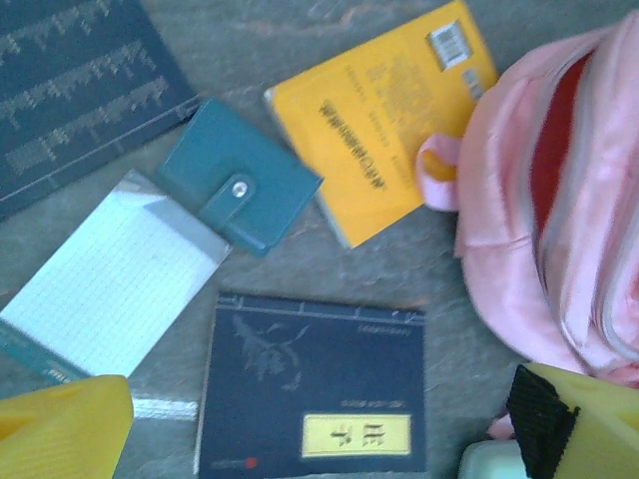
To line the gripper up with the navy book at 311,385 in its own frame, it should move 0.7 cm left and 16.6 cm down.
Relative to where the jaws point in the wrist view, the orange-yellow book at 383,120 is 1.9 cm up.
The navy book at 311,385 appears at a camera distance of 30.9 cm.
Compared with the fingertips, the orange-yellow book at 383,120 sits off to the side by 5.3 cm right.
